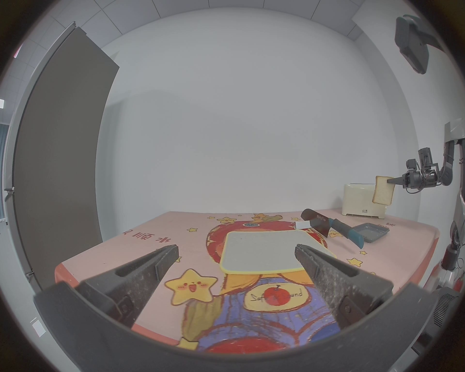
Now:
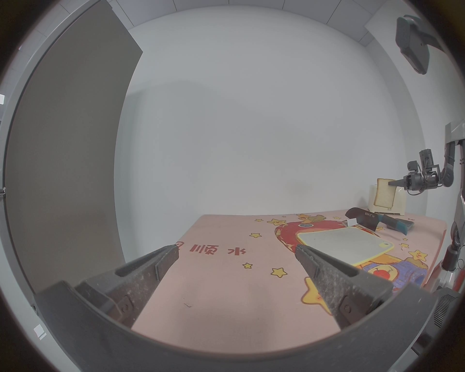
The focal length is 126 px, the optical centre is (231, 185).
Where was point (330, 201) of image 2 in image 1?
[296, 201]
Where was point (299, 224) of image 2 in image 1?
[244, 224]
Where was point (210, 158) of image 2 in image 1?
[173, 160]
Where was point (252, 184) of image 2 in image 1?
[209, 183]
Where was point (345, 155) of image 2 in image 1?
[315, 153]
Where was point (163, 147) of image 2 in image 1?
[136, 152]
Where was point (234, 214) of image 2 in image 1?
[193, 211]
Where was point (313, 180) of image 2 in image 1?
[275, 179]
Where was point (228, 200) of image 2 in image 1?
[189, 198]
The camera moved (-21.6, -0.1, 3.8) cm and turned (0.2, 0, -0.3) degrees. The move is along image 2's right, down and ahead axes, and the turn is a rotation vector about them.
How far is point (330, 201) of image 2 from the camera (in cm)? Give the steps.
Same point in image 1: (296, 201)
Lens distortion: too large to triangulate
Depth by eye ≈ 61.5 cm
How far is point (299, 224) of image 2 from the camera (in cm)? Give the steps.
Same point in image 1: (244, 224)
Lens distortion: too large to triangulate
Depth by eye ≈ 45.0 cm
